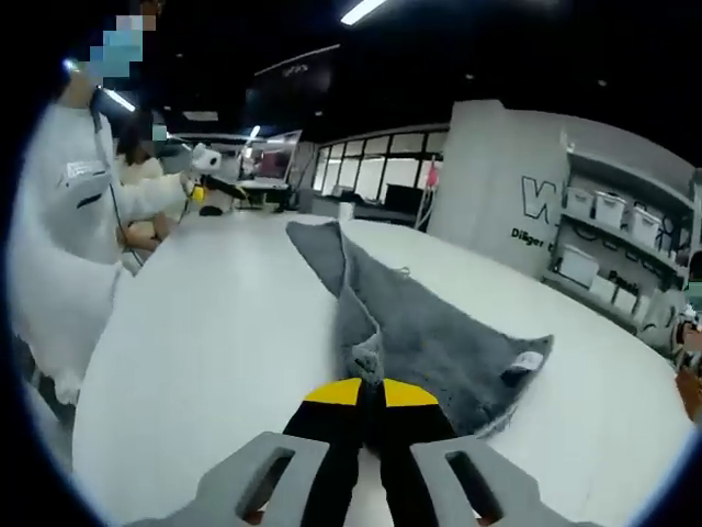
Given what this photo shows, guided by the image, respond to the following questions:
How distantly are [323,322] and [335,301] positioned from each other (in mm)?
59

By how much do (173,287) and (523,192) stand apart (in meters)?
2.923

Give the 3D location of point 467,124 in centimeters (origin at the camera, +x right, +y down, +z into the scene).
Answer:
(137.7, -196.8, 238.2)

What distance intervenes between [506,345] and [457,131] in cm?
320.8

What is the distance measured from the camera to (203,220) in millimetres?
639

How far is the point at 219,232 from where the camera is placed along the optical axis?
532mm

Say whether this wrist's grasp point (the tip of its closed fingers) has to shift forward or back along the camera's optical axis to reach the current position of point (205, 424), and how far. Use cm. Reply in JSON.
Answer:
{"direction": "back", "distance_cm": 2.7}

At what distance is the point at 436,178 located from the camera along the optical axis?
2732 millimetres

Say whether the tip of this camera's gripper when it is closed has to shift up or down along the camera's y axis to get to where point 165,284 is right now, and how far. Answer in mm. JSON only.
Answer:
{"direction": "up", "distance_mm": 39}

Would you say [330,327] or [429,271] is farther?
[429,271]

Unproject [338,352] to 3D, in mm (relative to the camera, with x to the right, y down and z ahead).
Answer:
(-24, 77, 215)

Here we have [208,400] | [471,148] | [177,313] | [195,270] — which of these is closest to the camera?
[208,400]

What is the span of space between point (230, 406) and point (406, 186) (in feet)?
14.058

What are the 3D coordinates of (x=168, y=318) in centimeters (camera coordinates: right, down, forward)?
(-21.2, 4.9, 18.1)

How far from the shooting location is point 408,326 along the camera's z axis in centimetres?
26.1

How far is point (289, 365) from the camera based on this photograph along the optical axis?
18.2 centimetres

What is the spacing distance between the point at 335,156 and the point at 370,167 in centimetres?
188.1

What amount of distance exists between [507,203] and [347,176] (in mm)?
4551

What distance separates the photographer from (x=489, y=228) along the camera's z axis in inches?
97.00

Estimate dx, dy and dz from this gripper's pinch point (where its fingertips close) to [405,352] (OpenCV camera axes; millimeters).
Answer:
(29, 22, 88)

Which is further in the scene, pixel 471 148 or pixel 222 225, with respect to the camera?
pixel 471 148

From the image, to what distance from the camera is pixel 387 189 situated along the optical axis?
434.6 centimetres

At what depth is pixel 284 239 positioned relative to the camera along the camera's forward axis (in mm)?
573

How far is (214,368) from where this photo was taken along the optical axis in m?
0.150

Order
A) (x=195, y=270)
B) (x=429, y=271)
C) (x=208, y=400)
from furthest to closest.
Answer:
(x=429, y=271)
(x=195, y=270)
(x=208, y=400)

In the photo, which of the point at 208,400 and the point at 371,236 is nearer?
the point at 208,400

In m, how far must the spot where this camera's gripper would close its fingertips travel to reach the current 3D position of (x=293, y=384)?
0.082
